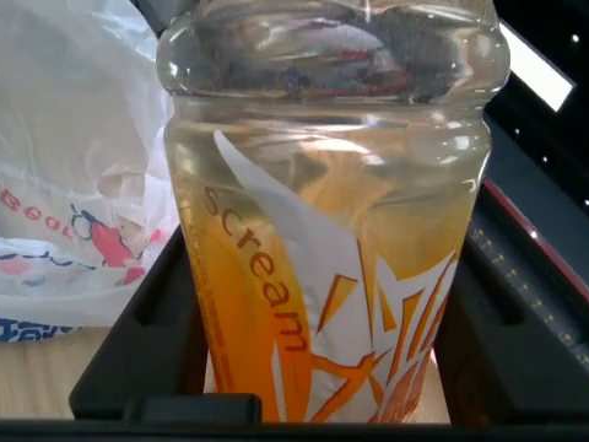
Looking through the camera, the spot at (12, 335) is about 19.7 centimetres away.
The distance of the spot at (12, 335) from the spot at (10, 330) is about 0.3 centimetres.
From the camera's viewpoint, the closer of the spot at (104, 145) and the spot at (531, 276) is the spot at (104, 145).
The scene depth at the spot at (155, 217) is 32.6 centimetres.
The 3D distance between the spot at (531, 276) and the spot at (155, 217) comes to 220.1 centimetres.
Along the depth axis, the spot at (139, 214) lies beyond the spot at (10, 330) by 13.8 centimetres.
